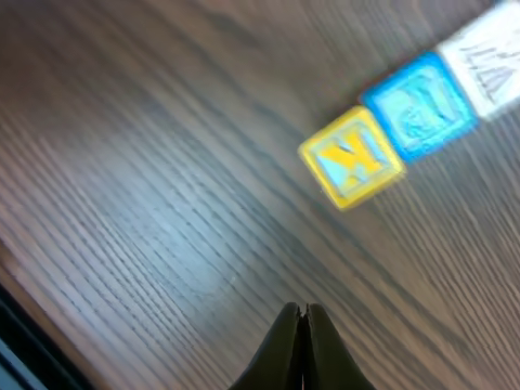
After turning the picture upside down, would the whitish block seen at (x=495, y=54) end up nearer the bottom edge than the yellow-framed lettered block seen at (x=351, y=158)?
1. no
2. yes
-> 2. yes
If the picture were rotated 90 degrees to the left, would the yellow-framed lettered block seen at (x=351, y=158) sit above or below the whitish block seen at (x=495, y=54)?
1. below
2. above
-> 1. below
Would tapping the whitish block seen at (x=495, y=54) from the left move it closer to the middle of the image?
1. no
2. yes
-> 1. no
